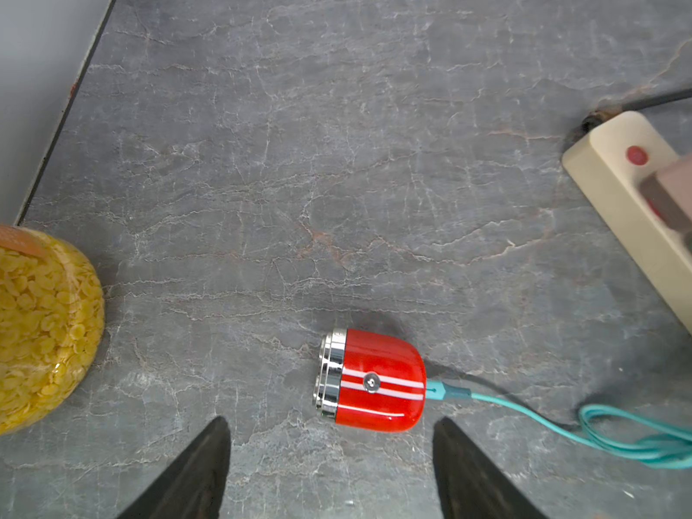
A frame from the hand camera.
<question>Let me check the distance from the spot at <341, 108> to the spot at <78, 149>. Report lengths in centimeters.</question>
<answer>25 cm.</answer>
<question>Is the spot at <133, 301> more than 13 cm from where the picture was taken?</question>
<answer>Yes.</answer>
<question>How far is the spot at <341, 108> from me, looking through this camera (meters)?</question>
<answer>0.26 m.</answer>
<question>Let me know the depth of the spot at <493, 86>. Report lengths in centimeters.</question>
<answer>27 cm.</answer>
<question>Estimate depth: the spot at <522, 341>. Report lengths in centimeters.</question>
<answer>22 cm.</answer>
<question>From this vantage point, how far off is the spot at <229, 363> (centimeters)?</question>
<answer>21 cm.</answer>
